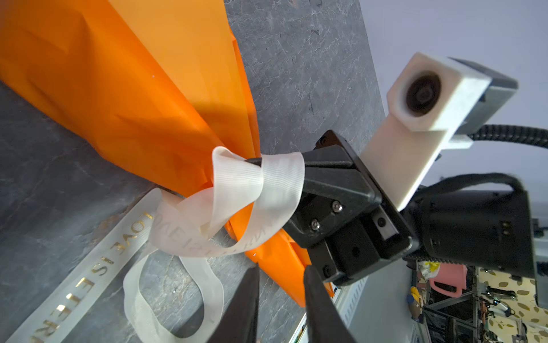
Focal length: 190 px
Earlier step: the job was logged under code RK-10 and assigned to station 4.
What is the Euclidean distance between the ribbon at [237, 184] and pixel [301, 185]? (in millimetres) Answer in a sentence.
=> From the ribbon at [237, 184] to pixel [301, 185] it is 35 millimetres.
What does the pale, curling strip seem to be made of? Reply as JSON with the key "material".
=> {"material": "thin, slightly see-through fabric"}
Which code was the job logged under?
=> RK-10
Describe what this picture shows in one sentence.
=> A black robot gripper is near a curling, pale ribbon on a dark grey surface, with orange material beside it and another robot part with a white camera-like housing on the right.
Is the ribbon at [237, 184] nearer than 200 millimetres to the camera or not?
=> Yes.
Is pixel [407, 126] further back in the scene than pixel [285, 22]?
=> No.
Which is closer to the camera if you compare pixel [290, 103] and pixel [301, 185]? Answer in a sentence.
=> Looking at pixel [290, 103] and pixel [301, 185], what sits nearer the lens is pixel [301, 185].
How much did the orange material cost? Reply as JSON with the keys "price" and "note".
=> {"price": null, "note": "The price can't be told from the photo."}
